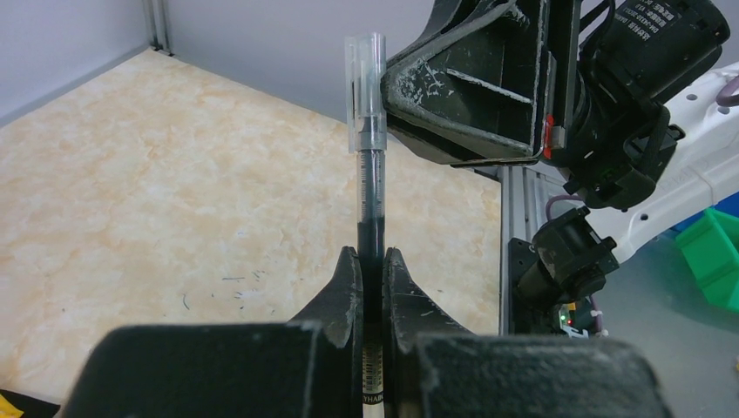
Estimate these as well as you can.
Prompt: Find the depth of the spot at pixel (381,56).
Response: The camera is 5.0 in from the spot at pixel (381,56).

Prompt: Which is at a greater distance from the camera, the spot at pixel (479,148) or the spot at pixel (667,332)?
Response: It's the spot at pixel (667,332).

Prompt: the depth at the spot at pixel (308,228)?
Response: That's 20.2 in.

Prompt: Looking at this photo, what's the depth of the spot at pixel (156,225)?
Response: Somewhere near 17.9 in.

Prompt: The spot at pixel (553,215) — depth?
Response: Close to 26.7 in.

